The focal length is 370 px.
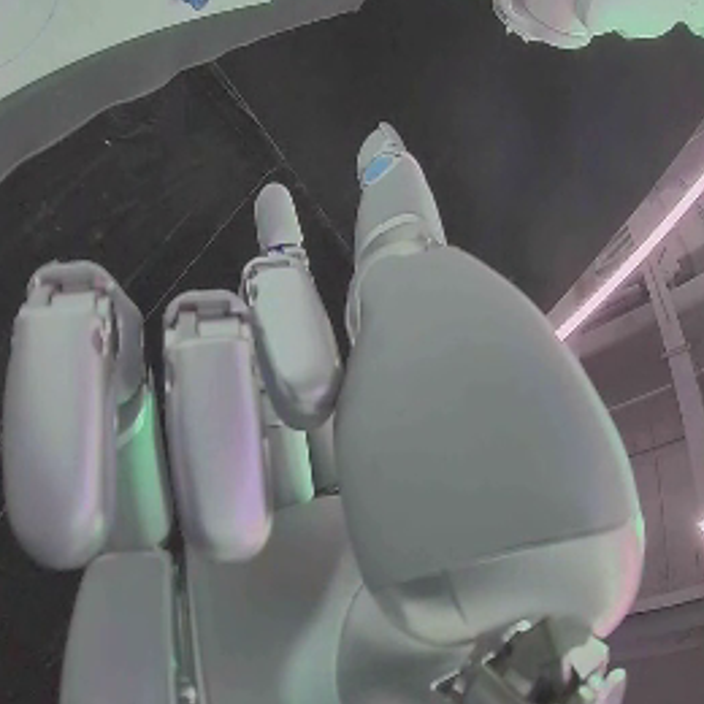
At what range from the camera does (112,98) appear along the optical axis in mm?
244

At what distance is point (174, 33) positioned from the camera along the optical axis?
24.9 centimetres

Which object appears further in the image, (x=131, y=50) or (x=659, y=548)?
(x=659, y=548)

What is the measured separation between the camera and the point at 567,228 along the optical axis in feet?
3.705

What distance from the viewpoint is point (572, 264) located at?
1.199 m

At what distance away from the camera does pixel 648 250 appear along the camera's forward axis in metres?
1.896

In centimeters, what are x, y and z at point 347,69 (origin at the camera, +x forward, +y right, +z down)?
(83.6, -1.7, -59.2)

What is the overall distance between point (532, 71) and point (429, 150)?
383mm

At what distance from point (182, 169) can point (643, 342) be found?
3043 mm

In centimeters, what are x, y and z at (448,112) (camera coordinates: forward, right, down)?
(92.5, 27.6, -54.7)

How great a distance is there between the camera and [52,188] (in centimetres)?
54.0

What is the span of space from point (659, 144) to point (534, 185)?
0.588 meters

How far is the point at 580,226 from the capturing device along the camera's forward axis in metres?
1.125

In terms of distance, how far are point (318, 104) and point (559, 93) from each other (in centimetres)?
75.3

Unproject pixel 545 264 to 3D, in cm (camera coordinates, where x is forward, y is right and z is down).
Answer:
(119.7, 70.7, -24.1)

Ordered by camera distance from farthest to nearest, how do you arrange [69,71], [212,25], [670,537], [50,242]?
1. [670,537]
2. [50,242]
3. [212,25]
4. [69,71]

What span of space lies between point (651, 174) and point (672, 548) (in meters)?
2.128

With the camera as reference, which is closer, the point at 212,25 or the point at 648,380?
the point at 212,25

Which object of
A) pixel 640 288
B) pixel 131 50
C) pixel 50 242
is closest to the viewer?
pixel 131 50

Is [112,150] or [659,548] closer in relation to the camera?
[112,150]

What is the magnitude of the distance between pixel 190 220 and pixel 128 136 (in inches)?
8.23

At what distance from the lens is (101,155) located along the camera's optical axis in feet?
1.954

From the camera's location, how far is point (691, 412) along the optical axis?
1657mm
